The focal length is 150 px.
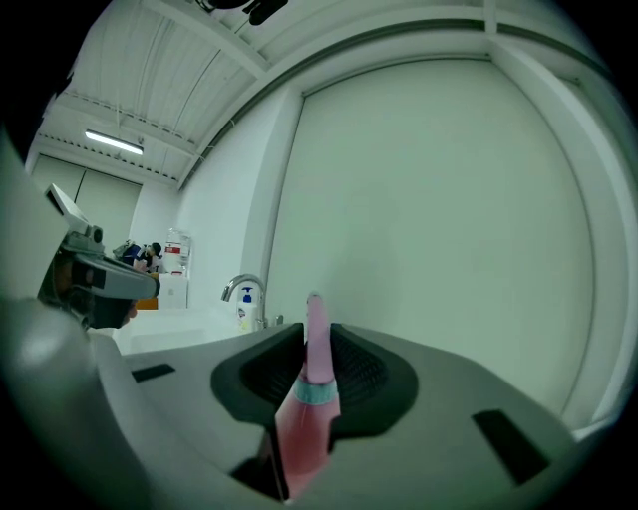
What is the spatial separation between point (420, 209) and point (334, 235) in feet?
1.079

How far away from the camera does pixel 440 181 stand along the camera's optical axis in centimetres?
41.4

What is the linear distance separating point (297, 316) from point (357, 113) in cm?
108.9

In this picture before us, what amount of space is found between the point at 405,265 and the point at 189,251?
176.5cm

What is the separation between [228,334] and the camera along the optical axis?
487 mm

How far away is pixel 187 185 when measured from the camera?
2398mm

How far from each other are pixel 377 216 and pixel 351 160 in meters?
0.307

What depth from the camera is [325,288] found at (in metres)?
0.582

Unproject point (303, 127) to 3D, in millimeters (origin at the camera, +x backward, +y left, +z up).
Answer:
(-858, 116, 834)

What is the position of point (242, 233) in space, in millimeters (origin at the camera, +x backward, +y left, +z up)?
(-686, 380, 81)

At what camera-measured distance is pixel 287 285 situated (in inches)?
26.93

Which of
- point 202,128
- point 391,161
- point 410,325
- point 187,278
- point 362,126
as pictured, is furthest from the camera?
point 202,128

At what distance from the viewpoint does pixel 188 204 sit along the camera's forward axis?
1789mm

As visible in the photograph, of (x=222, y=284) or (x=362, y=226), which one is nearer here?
(x=362, y=226)

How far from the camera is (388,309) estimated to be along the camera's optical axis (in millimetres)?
448

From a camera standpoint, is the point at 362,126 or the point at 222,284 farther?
the point at 222,284

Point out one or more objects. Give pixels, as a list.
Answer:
- pink spray bottle (309, 408)

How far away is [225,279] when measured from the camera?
0.718 m
